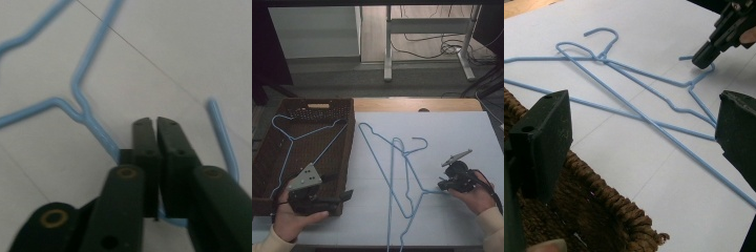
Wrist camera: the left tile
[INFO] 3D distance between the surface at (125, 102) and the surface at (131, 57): 2.6 cm.
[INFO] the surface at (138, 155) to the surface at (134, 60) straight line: 7.1 cm.
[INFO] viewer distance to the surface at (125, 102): 12.4 cm.
